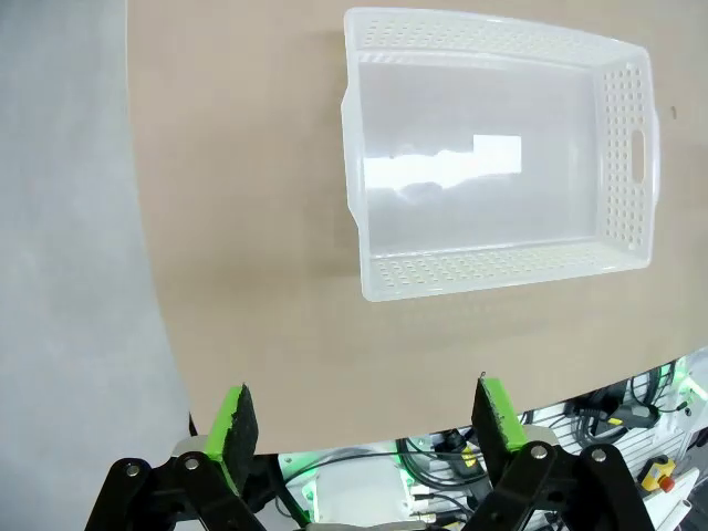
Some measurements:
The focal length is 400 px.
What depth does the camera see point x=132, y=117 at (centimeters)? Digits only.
30.4
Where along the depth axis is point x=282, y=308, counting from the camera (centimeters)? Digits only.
37.1
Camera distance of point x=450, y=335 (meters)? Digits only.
0.398
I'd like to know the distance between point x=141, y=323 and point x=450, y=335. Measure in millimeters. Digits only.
1075
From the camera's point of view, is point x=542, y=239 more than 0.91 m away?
no
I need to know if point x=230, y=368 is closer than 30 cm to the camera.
no
